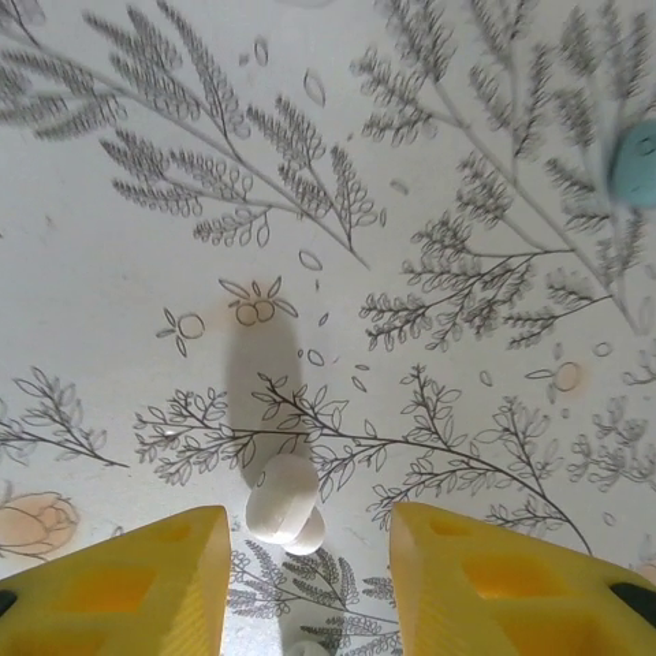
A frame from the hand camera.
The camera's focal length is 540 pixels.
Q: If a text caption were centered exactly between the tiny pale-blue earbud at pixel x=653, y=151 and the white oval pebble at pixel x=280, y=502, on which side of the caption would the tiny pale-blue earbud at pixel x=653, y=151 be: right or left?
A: right
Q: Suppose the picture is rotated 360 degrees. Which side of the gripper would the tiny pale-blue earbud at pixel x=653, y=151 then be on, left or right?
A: right
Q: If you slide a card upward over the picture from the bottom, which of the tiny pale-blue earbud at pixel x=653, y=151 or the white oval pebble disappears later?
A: the tiny pale-blue earbud
